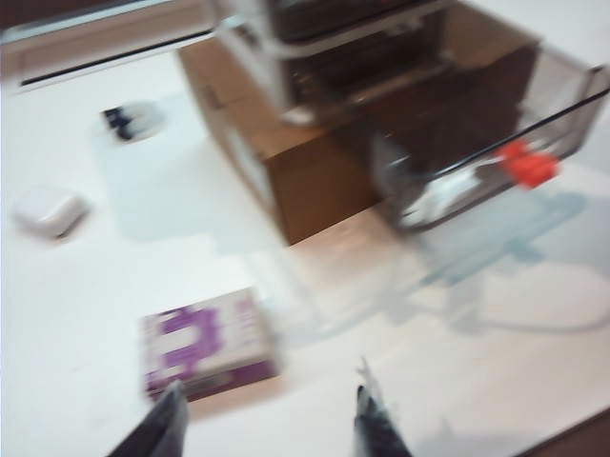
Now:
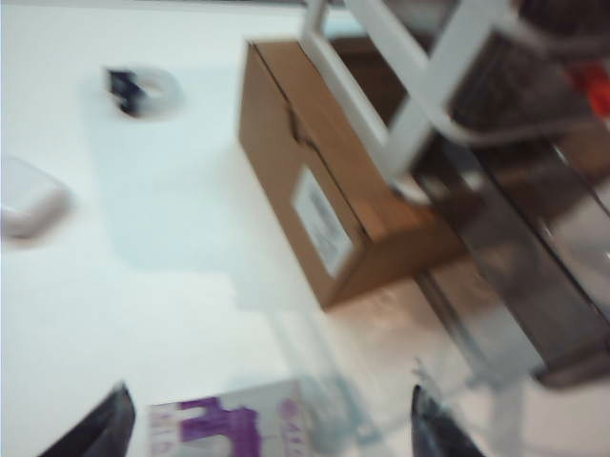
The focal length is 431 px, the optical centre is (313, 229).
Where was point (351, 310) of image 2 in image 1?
[313, 242]
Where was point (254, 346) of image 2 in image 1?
[230, 281]
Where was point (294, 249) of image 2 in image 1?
[261, 205]
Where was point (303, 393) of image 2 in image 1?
[272, 309]
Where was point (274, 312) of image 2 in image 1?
[246, 255]
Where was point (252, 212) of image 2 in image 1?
[226, 186]
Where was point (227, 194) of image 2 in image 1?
[205, 177]
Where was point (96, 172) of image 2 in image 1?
[104, 183]
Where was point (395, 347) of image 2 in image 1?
[354, 263]
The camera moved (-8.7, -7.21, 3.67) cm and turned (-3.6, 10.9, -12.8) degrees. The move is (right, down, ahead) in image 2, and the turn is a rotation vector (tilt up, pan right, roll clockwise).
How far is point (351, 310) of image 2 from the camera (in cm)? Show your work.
Same point in image 1: (313, 242)
Lens distortion: small
Without the rotation = (313, 242) rotated by (3.6, -10.9, 12.8) degrees = (231, 205)
Parallax in x = 231 − 351 = -120 px
Pixels from centre = 231 − 313 = -82 px
Depth = (focal length × move right − pixels from centre × move ahead) / parallax = (431 × (-8.7) − (-82) × 3.67) / (-120) = (-3749.7 − (-300.94)) / (-120) = -3448.76 / (-120) = 28.7 cm
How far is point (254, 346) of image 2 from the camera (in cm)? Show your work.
Same point in image 1: (230, 281)
Lens distortion: small
Without the rotation = (230, 281) rotated by (3.6, -10.9, 12.8) degrees = (135, 226)
Parallax in y = 226 − 346 = -120 px
Pixels from centre = 226 − 229 = -3 px
Depth = (focal length × move down − pixels from centre × move ahead) / parallax = (431 × (-7.21) − (-3) × 3.67) / (-120) = (-3107.51 − (-11.01)) / (-120) = -3096.5 / (-120) = 25.8 cm
